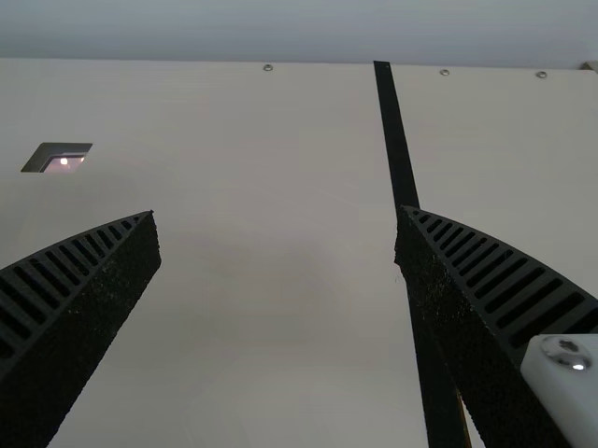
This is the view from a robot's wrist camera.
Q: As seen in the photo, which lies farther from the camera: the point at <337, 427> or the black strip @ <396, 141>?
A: black strip @ <396, 141>
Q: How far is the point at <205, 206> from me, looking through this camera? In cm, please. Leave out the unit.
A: 37.2
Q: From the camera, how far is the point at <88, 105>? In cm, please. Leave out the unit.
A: 47.7
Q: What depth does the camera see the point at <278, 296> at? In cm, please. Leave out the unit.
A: 31.1
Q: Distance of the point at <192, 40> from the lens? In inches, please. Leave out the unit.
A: 22.6
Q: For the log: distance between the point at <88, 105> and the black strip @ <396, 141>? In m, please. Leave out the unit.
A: 0.399
